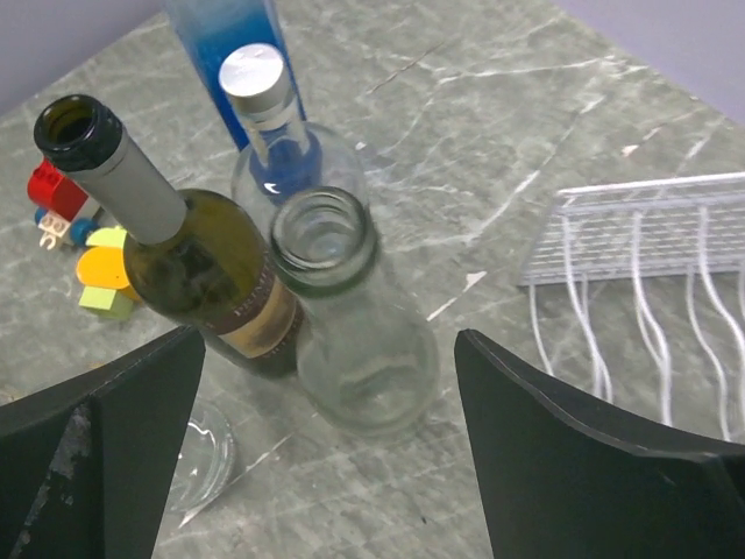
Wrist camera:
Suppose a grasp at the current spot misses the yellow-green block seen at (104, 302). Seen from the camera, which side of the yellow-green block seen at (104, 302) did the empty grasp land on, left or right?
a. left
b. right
b
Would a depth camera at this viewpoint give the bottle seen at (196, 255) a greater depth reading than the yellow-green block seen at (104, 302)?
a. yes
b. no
b
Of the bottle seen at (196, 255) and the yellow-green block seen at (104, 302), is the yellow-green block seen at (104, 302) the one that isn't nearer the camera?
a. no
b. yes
b
